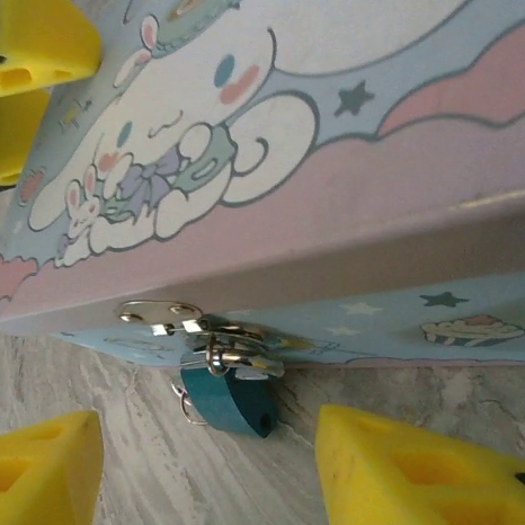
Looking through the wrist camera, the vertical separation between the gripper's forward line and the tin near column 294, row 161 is 0.060 meters up.
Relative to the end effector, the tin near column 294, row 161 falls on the right.
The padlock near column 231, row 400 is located 0.020 meters from the end effector's fingertips.
